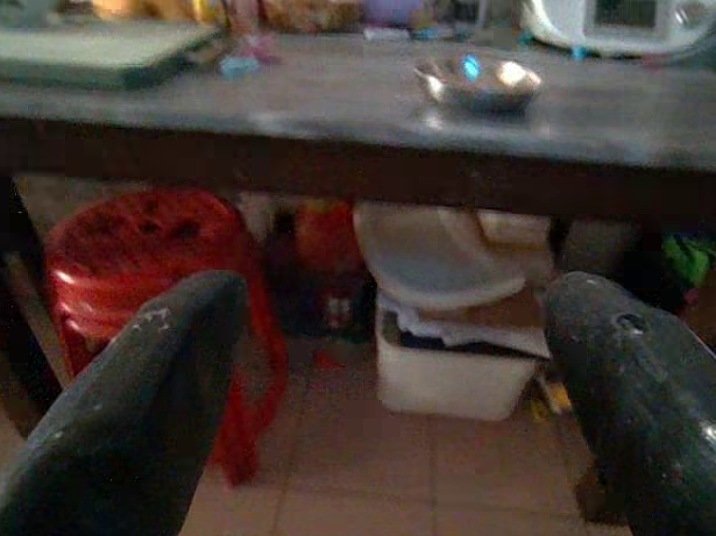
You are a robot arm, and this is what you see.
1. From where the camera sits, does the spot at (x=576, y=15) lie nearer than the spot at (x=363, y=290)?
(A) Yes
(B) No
A
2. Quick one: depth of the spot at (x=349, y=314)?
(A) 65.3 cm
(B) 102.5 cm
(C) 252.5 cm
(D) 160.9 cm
B
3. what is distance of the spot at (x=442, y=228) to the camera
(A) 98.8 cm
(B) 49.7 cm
A
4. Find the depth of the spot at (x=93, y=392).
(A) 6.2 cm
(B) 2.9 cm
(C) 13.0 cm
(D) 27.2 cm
A
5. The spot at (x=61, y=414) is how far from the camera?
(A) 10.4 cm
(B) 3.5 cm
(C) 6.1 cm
C
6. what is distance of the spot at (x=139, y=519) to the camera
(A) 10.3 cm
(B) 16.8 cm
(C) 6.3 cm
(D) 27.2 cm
C
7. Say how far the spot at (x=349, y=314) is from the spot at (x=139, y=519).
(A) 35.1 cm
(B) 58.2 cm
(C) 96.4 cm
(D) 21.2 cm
C
